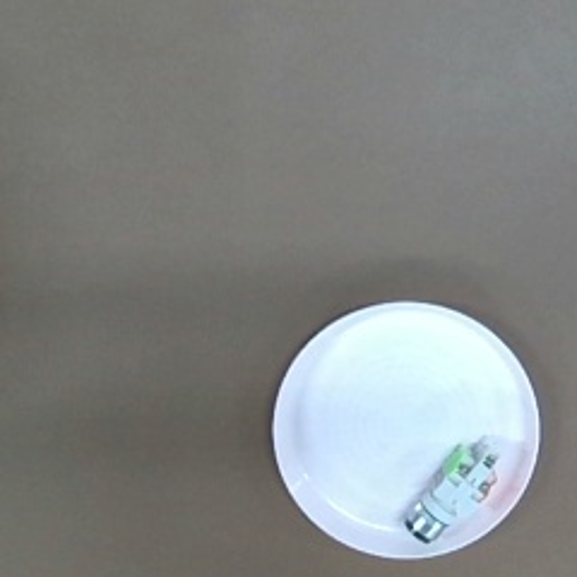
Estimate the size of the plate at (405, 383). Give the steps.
Real span ~ 18.4 cm
Edges: (272, 430), (537, 430)
Span in pixels = 537 - 272 = 265 px
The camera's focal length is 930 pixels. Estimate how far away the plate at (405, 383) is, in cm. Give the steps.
Distance = focal length * real span / span in pixels = 930 * 18.4 / 265 = 64.6 cm
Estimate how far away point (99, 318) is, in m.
0.648
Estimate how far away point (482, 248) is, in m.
0.642
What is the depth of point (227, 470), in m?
0.667
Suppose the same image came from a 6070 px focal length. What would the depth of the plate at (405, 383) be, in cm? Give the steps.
Distance = focal length * real span / span in pixels = 6070 * 18.4 / 265 = 421.5 cm
